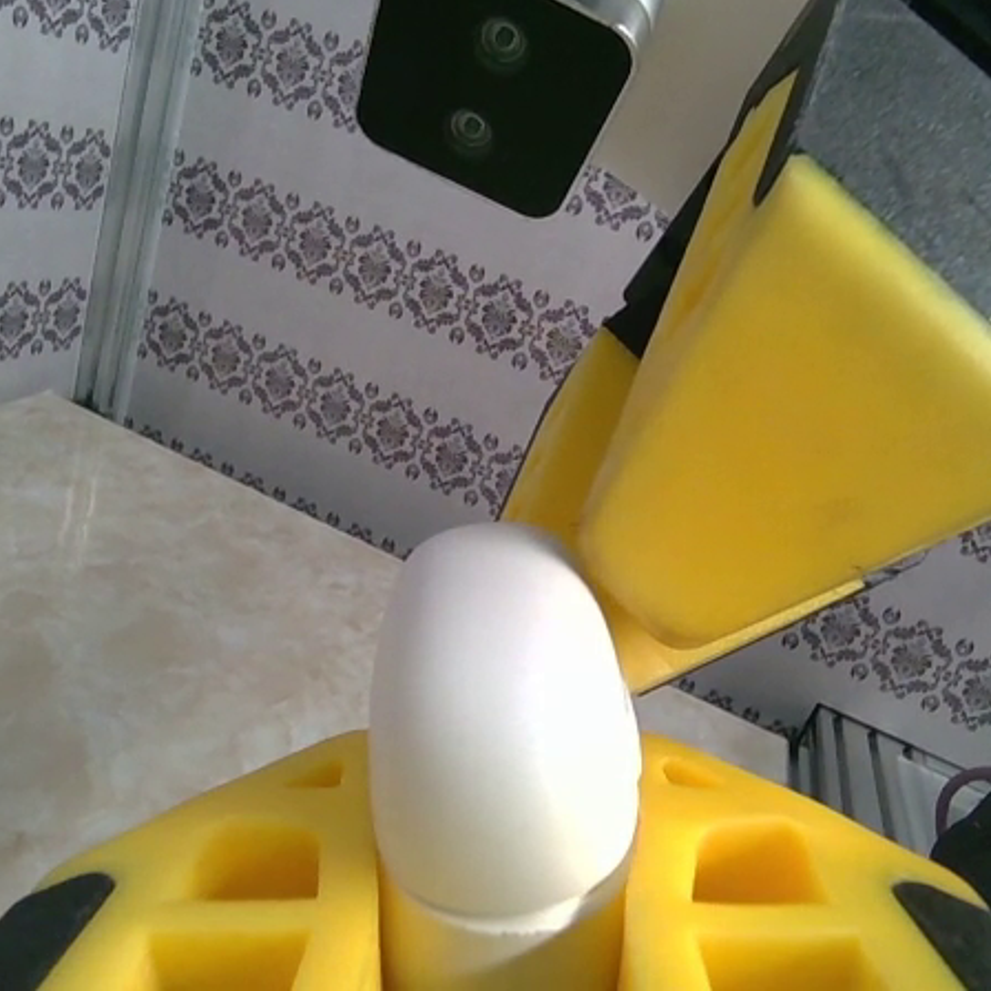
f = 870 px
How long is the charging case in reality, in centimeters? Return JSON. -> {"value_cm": 3.2}
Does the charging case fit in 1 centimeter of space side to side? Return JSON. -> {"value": false}
